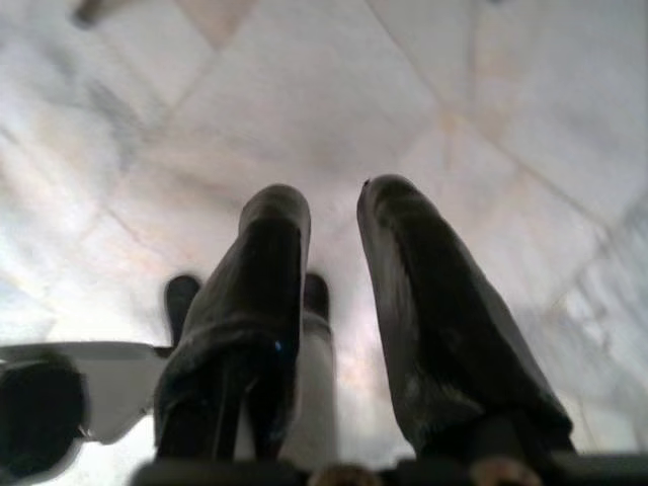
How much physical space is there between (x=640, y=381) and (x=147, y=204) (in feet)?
2.711

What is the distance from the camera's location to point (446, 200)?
62.4cm

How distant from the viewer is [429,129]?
619 millimetres

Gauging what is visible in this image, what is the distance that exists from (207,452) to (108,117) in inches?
27.49

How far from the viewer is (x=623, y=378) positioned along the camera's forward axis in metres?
0.642

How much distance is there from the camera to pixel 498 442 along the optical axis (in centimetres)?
7.4

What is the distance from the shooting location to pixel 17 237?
0.661 metres

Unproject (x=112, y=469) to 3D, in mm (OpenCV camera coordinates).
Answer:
(-354, 390, 690)

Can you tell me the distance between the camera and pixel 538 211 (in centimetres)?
62.3

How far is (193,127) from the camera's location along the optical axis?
63.6 cm

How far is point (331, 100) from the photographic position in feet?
2.047

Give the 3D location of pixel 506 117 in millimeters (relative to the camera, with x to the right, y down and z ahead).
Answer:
(278, -182, 614)

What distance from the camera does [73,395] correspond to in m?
0.339

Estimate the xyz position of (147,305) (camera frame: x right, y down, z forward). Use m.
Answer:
(-0.279, 0.106, 0.650)

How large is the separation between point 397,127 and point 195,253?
0.368 metres

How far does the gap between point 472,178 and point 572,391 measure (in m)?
0.377

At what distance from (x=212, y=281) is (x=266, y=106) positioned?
0.582 meters

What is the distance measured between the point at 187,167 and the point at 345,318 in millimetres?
340
